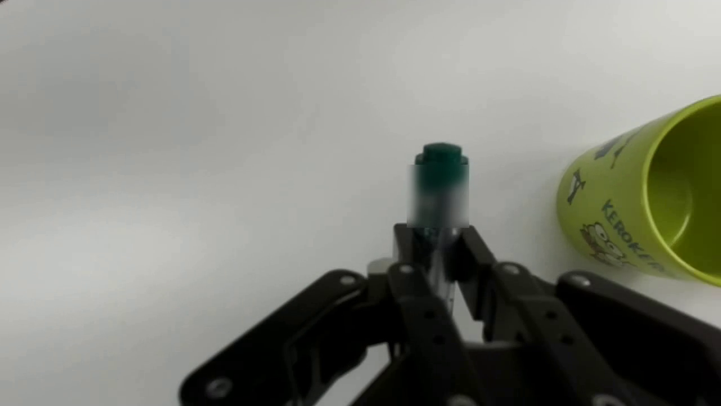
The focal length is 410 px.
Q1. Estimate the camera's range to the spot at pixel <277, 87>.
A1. about 293 millimeters

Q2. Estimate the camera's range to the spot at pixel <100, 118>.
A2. about 302 millimeters

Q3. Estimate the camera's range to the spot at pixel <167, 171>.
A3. about 296 millimeters

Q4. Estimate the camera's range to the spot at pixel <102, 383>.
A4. about 292 millimeters

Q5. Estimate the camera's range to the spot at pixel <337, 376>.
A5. about 118 millimeters

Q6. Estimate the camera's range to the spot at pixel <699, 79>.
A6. about 271 millimeters

